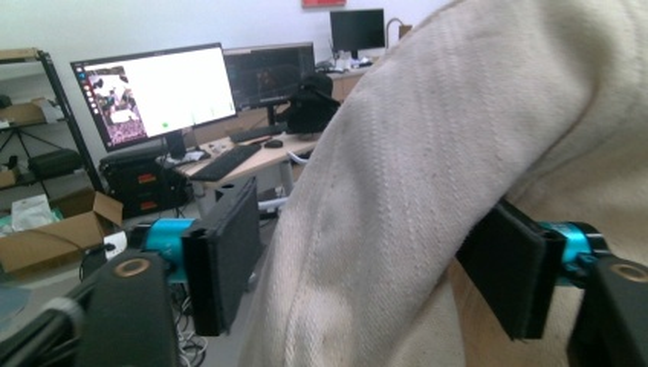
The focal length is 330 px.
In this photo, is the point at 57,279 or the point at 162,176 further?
the point at 162,176

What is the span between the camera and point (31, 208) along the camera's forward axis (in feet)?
6.522

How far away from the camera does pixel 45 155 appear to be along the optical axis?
91.67 inches

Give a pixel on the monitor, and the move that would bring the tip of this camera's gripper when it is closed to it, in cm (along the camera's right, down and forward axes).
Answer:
(156, 92), offset (-74.7, -40.7, 133.9)

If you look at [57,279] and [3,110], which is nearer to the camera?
[57,279]

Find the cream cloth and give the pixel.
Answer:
(459,167)

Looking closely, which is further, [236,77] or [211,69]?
[236,77]

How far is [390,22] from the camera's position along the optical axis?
331.1 cm

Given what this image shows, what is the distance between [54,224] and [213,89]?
129.8cm

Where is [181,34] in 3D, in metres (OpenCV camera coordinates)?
(-1.110, -1.156, 2.558)

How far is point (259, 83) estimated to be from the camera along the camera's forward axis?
6.047ft

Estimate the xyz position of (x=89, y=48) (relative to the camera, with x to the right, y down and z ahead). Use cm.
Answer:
(-165.7, -95.4, 232.0)

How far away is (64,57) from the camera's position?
7.457 ft

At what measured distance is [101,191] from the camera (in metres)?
2.440

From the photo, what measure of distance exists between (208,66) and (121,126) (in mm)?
470

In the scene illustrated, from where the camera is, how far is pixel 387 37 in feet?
11.022

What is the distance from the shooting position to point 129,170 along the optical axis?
2.414 meters

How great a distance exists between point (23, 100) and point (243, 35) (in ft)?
5.404

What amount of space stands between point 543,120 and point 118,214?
8.686ft
